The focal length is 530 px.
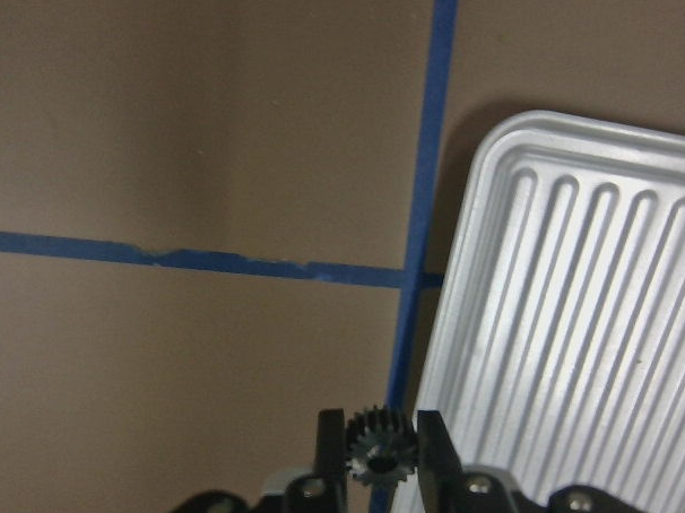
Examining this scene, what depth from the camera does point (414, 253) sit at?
253 mm

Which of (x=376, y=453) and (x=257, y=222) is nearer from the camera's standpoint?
(x=376, y=453)

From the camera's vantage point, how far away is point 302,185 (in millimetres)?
241

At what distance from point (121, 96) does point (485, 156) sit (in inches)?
6.32

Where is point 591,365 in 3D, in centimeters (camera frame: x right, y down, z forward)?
(13.0, 5.7, 27.5)

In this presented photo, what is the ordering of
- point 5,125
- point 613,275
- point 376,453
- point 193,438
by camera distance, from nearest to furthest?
point 376,453 < point 5,125 < point 613,275 < point 193,438

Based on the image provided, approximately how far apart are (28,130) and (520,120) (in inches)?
8.41

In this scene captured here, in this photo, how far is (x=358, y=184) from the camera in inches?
9.51

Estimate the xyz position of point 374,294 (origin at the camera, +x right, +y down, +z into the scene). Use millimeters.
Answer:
(16, 19, 259)

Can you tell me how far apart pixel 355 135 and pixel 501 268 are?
96 mm

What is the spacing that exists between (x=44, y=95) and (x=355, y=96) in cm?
13.3

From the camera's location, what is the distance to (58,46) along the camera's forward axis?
0.715 feet

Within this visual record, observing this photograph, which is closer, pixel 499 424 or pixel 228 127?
pixel 228 127

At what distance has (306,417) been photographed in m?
0.281

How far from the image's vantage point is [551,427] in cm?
28.7

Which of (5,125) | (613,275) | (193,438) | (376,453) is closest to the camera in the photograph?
(376,453)

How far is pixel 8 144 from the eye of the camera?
230 mm

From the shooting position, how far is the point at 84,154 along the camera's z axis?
9.15 inches

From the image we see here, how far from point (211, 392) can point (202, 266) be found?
7.0cm

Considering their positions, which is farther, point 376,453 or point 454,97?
point 454,97

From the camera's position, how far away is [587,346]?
27.2cm

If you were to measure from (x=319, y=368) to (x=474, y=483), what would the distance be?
164 millimetres

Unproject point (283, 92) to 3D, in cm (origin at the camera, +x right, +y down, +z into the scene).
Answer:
(-2.6, -7.1, 22.7)
